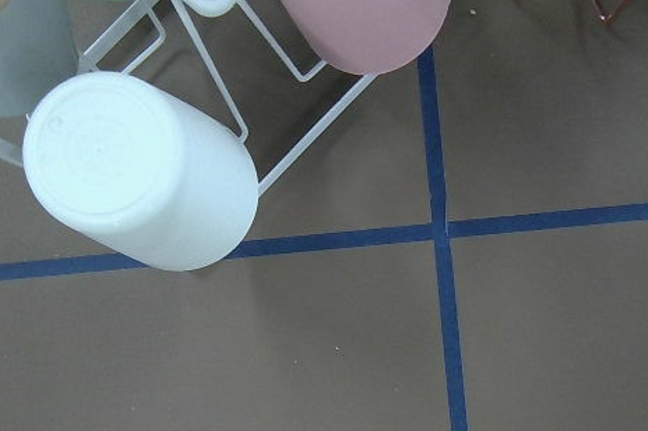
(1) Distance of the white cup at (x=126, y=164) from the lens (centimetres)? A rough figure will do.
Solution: ~22 centimetres
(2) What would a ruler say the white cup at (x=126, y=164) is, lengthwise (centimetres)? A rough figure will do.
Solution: ~10 centimetres
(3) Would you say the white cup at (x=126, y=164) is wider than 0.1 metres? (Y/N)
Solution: N
